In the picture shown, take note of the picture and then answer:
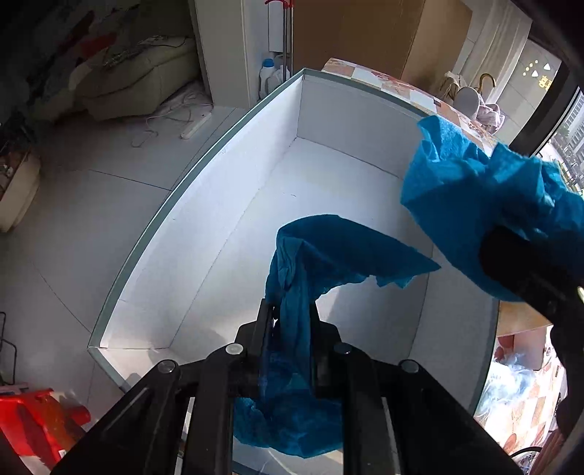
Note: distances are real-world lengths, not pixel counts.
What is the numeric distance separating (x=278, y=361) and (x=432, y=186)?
0.316 ft

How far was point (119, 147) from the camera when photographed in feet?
3.300

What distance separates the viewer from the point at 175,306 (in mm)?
153

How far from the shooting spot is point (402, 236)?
213 mm

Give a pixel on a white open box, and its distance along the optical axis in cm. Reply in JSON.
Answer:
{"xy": [204, 234], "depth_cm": 16.2}

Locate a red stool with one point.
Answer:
(40,420)

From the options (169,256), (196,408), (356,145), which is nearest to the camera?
(196,408)

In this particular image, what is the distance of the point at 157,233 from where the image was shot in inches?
4.21

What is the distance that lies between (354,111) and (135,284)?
0.232 m

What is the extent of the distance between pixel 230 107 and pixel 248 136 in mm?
1285

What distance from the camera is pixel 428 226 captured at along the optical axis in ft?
0.233

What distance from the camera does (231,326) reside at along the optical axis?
0.572 feet

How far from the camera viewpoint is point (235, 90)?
1.025m

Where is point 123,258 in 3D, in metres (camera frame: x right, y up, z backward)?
(-0.694, -0.039, -0.776)

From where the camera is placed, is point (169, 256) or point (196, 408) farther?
point (169, 256)

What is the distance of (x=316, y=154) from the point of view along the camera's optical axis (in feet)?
0.810

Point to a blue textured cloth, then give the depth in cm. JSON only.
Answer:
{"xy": [329, 256], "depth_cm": 9.1}

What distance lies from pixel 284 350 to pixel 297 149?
0.227 meters

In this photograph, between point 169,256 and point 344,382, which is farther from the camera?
point 169,256

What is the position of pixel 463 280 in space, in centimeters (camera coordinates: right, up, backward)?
(13.8, -2.4, -13.4)
